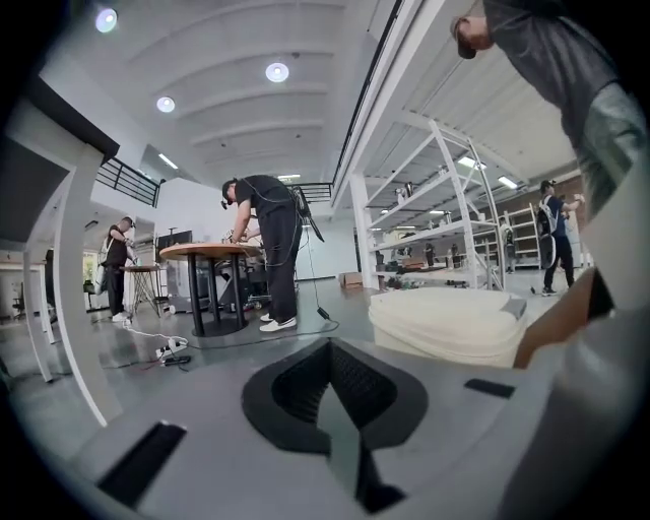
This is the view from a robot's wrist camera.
Report the point-to-point distance between the bin located at 447,324 and the spot at 363,282. Measure in m.

2.88 metres

What's the difference between how far the spot at 229,225 is and how far the spot at 283,243 is from the camera, in m?

2.25 metres

The bin located at 447,324 is how far from the camera, in m?

0.15 metres

Where along the depth axis is the spot at 363,282, counting from the camera, in m?

2.95 metres

Find the depth of the spot at 295,123. Measure in m.

4.31 metres

What is the distance between the camera and the spot at 372,257, in m?

2.78 metres

Determine the distance from the spot at 263,197 to the spot at 229,225. Measure in m.

3.02 metres

